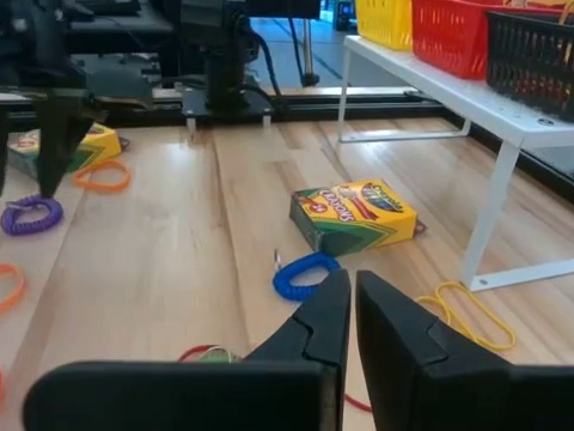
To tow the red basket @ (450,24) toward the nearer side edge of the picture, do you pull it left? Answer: no
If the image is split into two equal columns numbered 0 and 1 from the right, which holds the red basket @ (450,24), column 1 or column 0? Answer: column 0
